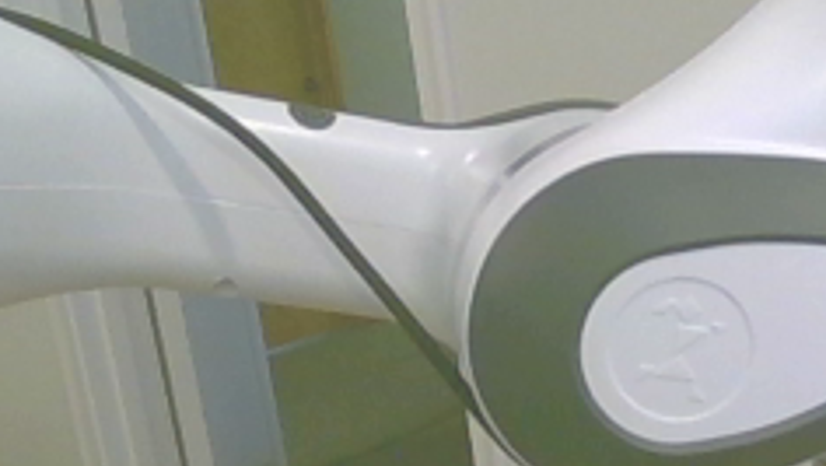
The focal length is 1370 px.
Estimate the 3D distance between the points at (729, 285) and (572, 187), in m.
0.042
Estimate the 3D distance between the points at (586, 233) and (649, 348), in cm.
3.0
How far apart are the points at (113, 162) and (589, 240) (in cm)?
15.8
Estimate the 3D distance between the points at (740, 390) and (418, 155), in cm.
15.6
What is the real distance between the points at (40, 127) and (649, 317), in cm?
17.2
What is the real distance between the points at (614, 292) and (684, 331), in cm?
1.8
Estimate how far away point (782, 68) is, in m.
0.324
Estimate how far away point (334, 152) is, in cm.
41.4
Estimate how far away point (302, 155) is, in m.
0.411
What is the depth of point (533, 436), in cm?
32.4
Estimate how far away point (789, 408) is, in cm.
31.5
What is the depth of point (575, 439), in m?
0.319
